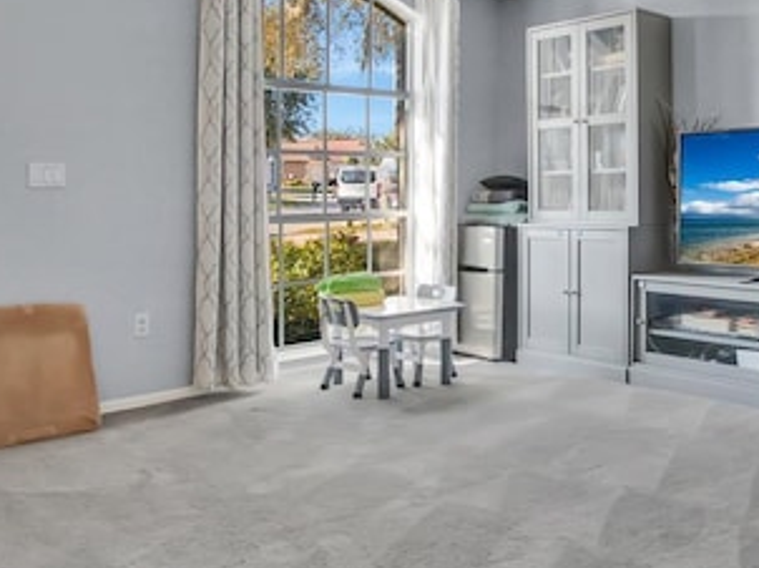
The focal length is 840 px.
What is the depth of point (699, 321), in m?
4.46
